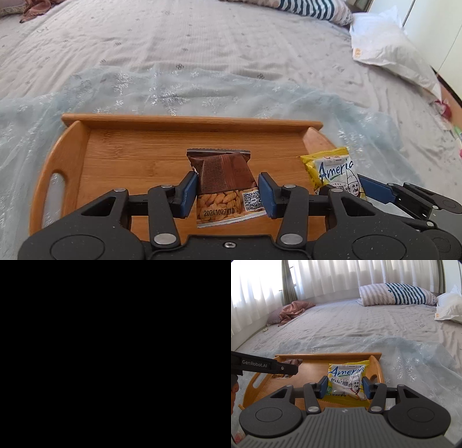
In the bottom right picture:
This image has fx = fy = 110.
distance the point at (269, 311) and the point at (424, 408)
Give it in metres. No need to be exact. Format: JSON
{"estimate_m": 1.51}
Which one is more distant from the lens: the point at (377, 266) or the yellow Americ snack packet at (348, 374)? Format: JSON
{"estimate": "point at (377, 266)"}
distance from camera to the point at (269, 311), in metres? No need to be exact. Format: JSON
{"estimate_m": 1.04}
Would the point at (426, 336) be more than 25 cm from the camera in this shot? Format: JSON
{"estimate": true}
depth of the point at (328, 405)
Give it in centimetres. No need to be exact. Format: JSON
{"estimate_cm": 17}
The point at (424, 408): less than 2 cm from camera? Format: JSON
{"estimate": false}
